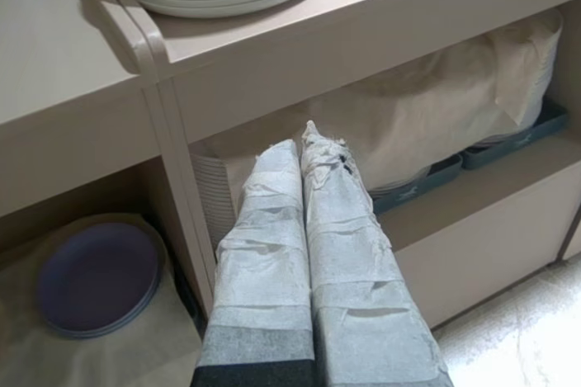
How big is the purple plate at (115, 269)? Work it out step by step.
True span ≈ 20.3 cm
Edges: (35, 308), (163, 247)
Span in pixels = √((163 - 35)² + (308 - 247)²) = 142 px
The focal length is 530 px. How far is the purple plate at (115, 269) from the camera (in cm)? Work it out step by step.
Distance from the camera = focal length · true span / span in pixels = 530 · 20.3 / 142 = 75.8 cm
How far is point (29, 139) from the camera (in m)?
0.459
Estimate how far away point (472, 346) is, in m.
1.092
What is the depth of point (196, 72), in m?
0.498
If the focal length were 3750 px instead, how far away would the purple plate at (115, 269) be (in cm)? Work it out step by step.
Distance from the camera = focal length · true span / span in pixels = 3750 · 20.3 / 142 = 536.1 cm
